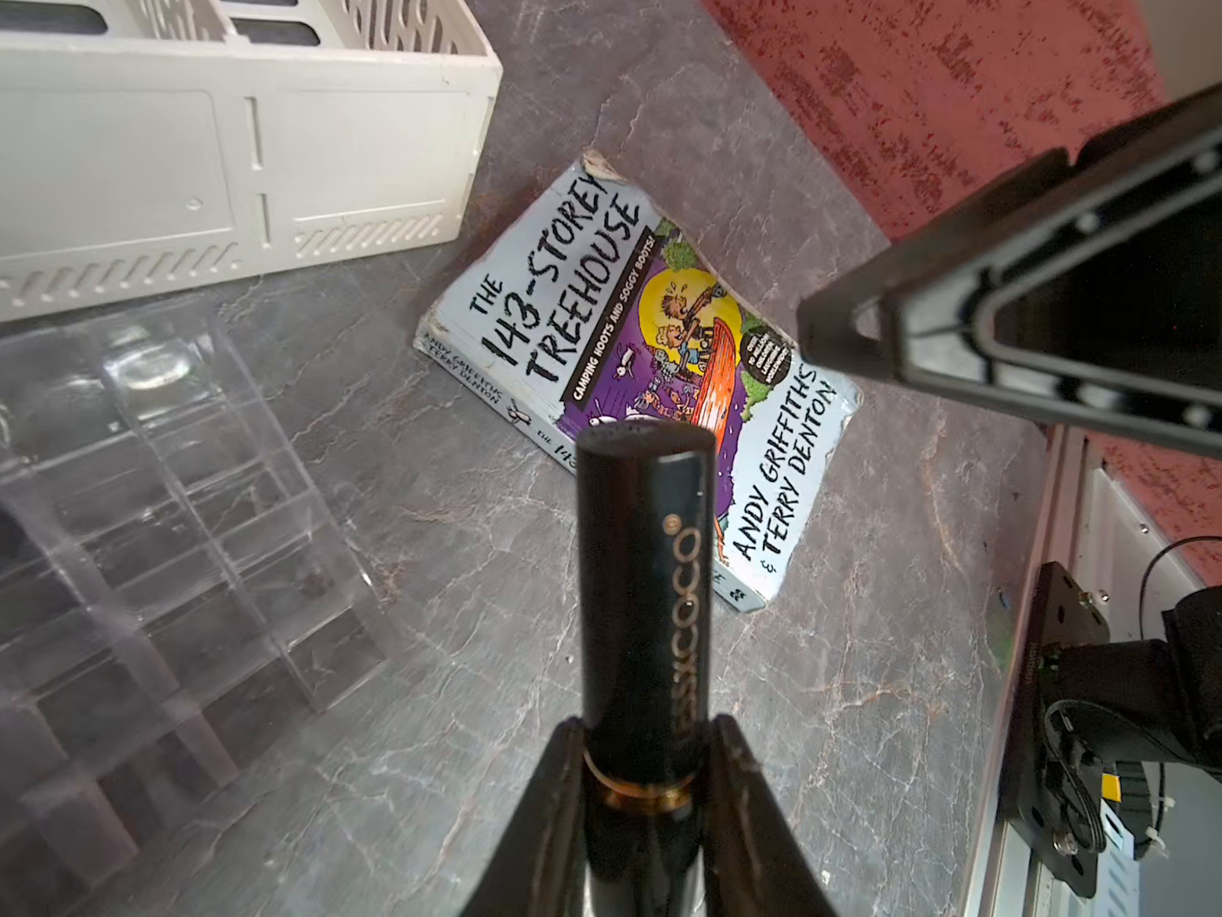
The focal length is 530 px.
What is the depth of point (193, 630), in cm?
16.1
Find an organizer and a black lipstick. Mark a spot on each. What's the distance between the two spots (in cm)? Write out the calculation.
Organizer: at (153, 135), depth: about 14.6 cm
Black lipstick: at (644, 461), depth: about 6.3 cm
Gap in the image plane: about 15.9 cm
Depth gap = 14.6 - 6.3 = 8.3 cm
Straight-line distance = sqrt(gap in the image plane^2 + depth gap^2) = sqrt(15.9^2 + 8.3^2) = 17.9 cm
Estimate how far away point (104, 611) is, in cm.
15.3
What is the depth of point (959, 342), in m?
0.088
